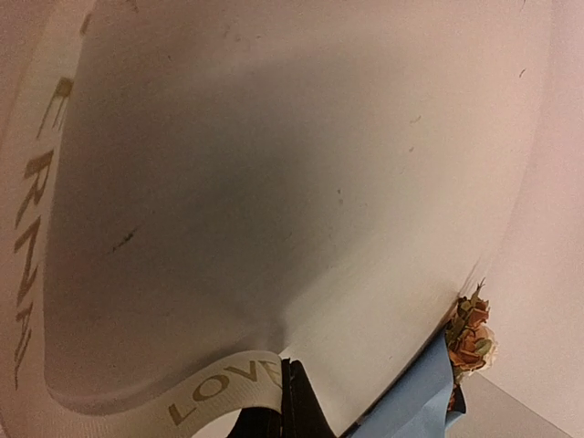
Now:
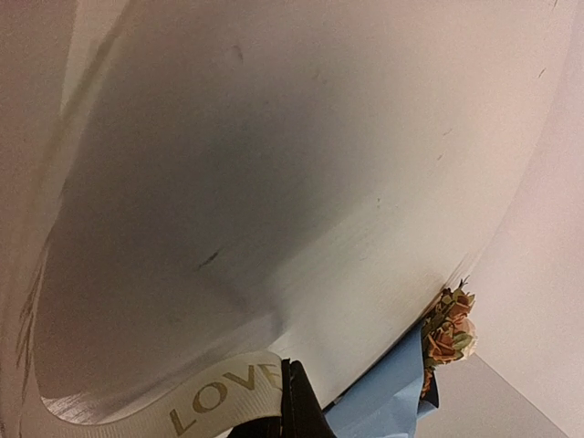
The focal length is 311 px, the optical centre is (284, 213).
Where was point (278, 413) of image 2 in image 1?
on the gripper
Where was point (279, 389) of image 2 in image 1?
on the gripper
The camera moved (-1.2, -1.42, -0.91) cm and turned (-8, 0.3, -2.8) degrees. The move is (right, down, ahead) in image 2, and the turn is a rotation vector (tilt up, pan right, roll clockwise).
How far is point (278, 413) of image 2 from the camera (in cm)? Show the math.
Match in image 1: it moves with the camera, so can't triangulate
Depth by eye ≈ 6.7 cm
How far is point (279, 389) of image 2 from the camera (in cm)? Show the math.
Match in image 1: it moves with the camera, so can't triangulate
Depth by eye ≈ 7.4 cm
